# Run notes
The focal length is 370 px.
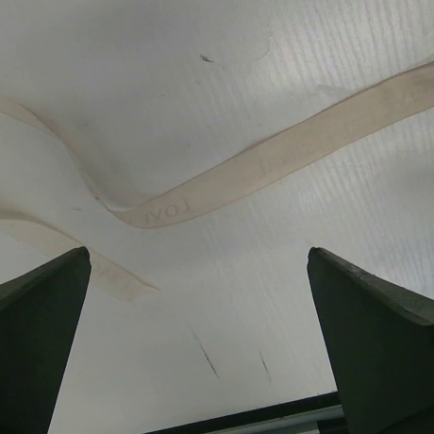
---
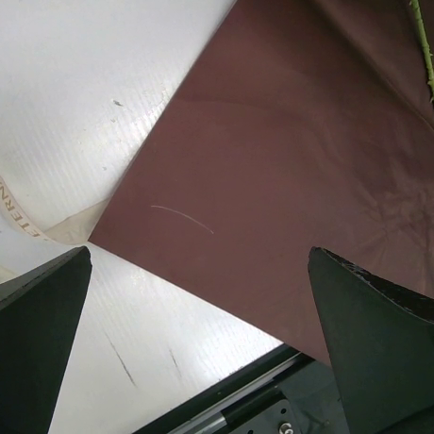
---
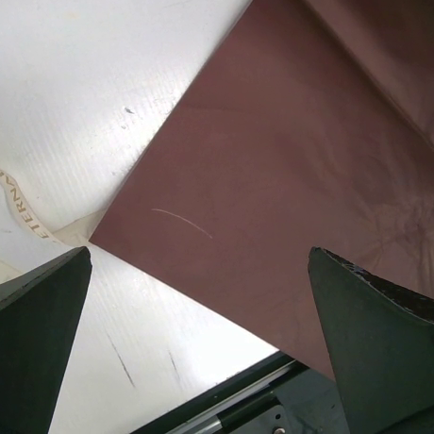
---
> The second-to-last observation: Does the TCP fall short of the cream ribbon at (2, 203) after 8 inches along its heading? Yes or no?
No.
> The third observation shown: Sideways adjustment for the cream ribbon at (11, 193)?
Left: 5.4 inches.
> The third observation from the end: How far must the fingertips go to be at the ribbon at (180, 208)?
About 3.8 inches.
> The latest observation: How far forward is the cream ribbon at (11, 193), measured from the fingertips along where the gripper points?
About 3.9 inches.
